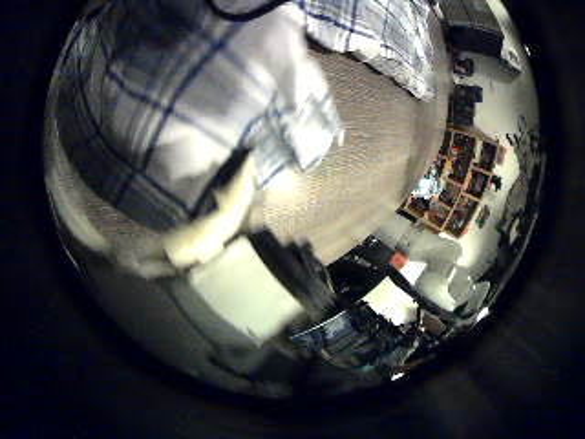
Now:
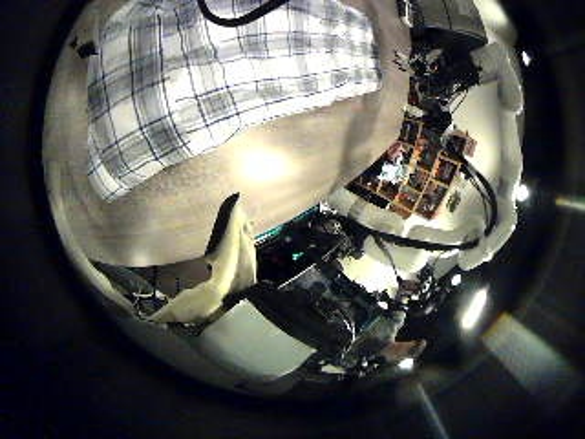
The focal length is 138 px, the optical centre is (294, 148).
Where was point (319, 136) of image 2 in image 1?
[389, 121]
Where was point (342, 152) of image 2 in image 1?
[408, 158]
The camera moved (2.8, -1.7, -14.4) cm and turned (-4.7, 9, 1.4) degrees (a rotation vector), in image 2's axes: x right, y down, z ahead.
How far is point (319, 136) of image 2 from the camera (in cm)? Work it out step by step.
Same point in image 1: (389, 121)
Lens distortion: too large to triangulate
Depth ≈ 28.1 cm
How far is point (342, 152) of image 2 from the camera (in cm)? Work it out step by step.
Same point in image 1: (408, 158)
Lens distortion: too large to triangulate
Depth ≈ 35.9 cm
